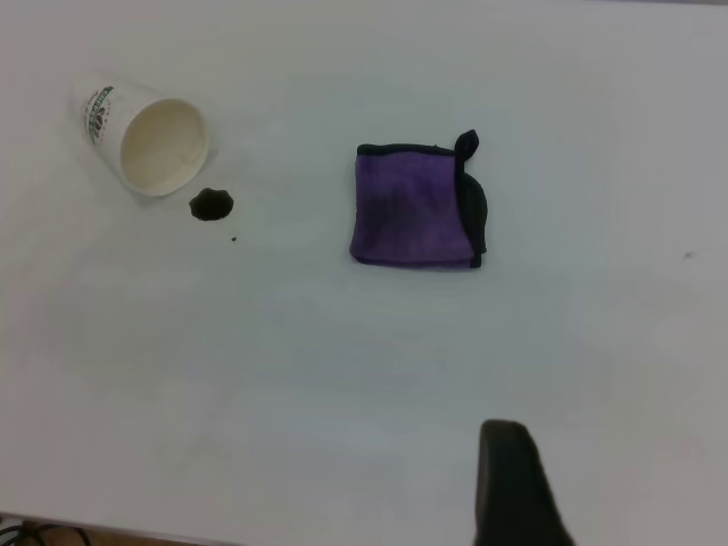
Relative to the camera, the stain located at 211,205 sits at a depth of 0.610 m.
The cup sits 0.618 m from the camera.
The cup measures 0.080 m across.
Measured end to end, the cup is approximately 0.114 m.
From the image, the width of the stain located at 211,205 is estimated at 0.036 m.
